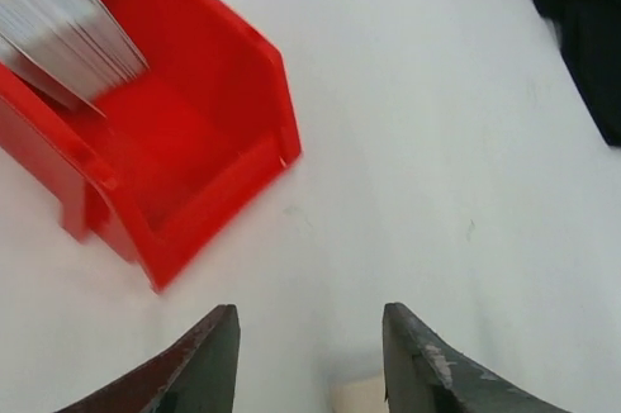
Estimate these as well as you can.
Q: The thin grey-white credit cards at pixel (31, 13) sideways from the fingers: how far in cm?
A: left: 12.0
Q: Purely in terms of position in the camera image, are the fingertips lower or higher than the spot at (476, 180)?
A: lower
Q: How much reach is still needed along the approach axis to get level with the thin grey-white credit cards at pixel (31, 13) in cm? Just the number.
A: 14.7
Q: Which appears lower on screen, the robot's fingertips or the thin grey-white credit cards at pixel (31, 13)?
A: the robot's fingertips
